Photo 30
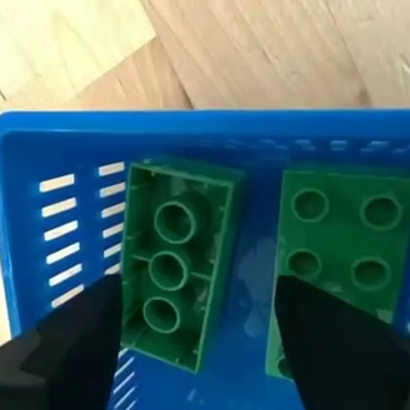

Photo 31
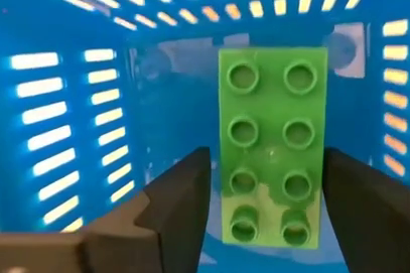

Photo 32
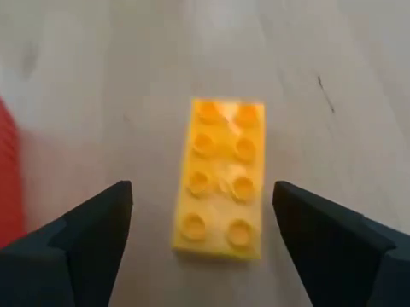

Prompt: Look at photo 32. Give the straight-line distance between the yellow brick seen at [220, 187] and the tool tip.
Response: 0.011 m.

